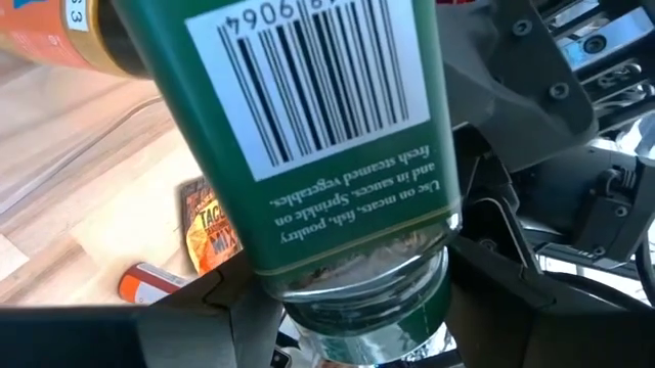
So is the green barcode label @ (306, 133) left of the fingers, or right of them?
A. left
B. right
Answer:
A
